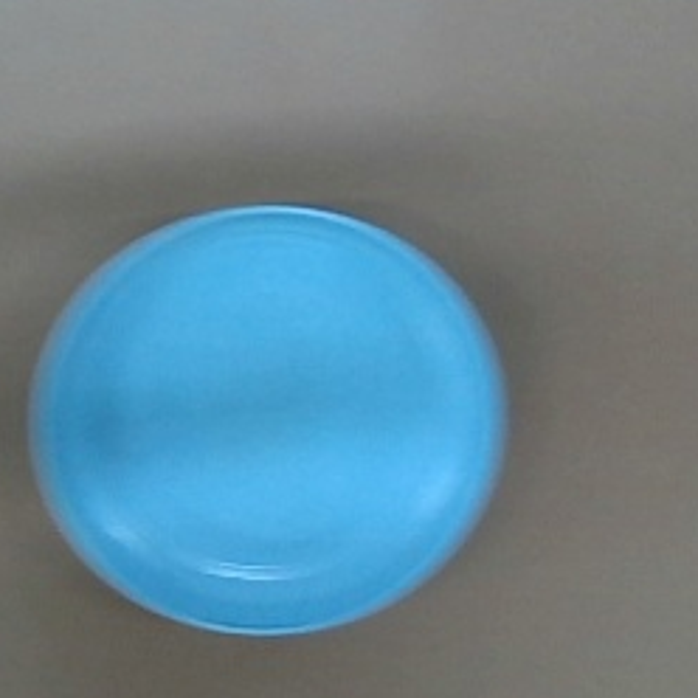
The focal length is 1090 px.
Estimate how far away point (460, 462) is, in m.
0.49
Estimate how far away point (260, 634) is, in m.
0.52
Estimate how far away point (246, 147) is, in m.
0.46
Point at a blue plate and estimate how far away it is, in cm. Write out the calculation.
Location: (268, 389)
Endpoints: (32, 420), (502, 420)
Apparent span = 502 - 32 = 470 px
Actual span ≈ 20.2 cm
Distance = focal length × actual span / apparent span = 1090 × 20.2 / 470 = 46.8 cm
